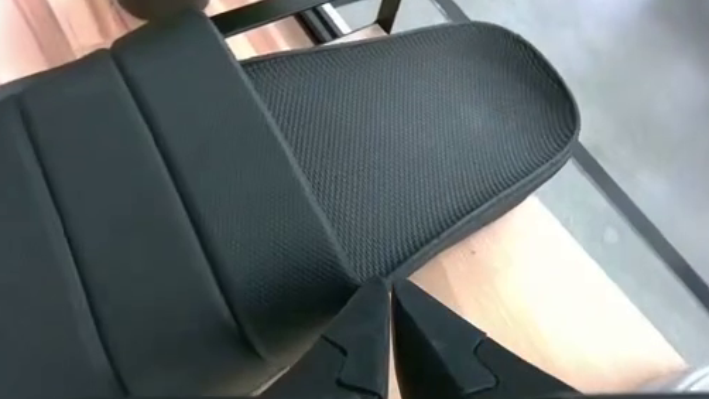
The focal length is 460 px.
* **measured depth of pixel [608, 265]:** 1383 millimetres
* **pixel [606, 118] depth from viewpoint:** 1685 millimetres
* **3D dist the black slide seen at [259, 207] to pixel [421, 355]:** 69 millimetres
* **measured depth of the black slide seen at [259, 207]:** 128 millimetres
